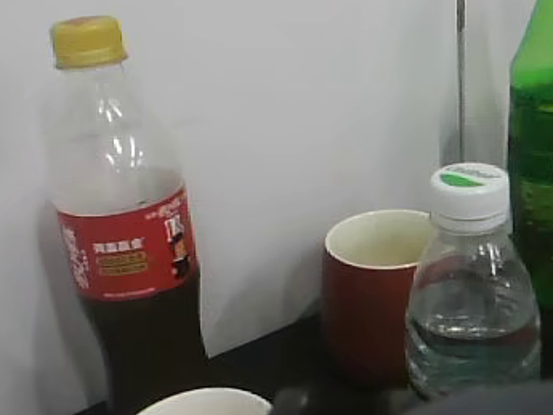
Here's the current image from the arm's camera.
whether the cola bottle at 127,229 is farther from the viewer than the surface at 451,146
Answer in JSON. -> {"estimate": false}
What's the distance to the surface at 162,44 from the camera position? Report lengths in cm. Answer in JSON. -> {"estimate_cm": 43.7}
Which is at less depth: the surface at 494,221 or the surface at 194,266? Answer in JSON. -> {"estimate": "surface at 494,221"}
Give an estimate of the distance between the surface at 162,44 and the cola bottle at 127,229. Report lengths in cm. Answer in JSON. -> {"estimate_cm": 12.8}
